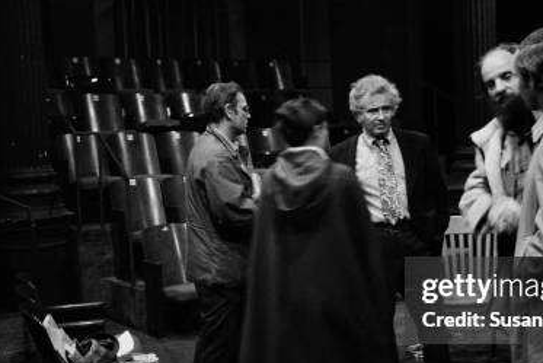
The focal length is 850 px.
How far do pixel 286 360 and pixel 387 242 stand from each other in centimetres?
108

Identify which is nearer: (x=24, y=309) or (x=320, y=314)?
(x=320, y=314)

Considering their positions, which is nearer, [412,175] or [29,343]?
[412,175]

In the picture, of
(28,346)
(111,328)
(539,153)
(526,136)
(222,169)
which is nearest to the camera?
(539,153)

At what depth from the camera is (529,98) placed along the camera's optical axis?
200cm

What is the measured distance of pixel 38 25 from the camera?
5531mm

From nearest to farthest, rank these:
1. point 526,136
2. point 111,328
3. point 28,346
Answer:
point 526,136 → point 28,346 → point 111,328

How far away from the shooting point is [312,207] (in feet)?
6.79

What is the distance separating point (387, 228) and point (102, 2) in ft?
23.7

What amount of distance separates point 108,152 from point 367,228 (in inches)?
167

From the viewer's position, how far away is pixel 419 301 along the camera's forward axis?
3699mm

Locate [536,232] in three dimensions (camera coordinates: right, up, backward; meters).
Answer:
(0.62, -0.12, -1.93)

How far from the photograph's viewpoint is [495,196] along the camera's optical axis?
2.27 meters

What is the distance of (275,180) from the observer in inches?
83.1

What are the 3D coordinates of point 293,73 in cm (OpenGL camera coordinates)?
(25, 121, -956)

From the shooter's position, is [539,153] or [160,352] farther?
[160,352]

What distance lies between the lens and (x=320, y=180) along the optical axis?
208 centimetres

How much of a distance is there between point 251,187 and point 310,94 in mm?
6300

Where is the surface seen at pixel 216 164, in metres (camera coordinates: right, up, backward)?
(-0.19, 0.06, -2.97)

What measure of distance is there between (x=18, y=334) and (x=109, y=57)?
17.1 feet

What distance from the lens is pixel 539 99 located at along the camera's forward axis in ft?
6.49

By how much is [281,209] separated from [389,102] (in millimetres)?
1069

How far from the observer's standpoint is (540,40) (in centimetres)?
194
